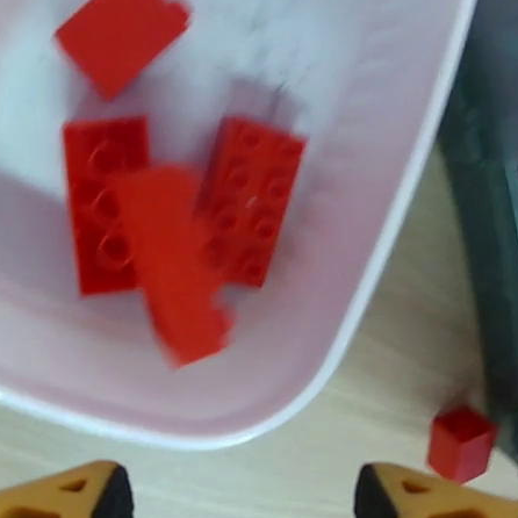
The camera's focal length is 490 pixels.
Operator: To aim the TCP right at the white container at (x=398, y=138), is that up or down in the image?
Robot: Up
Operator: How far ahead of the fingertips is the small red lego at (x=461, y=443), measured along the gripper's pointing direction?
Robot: Around 4.2 inches
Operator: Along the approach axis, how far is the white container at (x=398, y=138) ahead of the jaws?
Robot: Around 4.0 inches
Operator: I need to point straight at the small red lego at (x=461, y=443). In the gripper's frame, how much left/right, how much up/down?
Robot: 5.1 inches to the right / 5.2 inches down
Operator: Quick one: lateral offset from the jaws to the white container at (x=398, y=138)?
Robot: 2.1 inches to the right
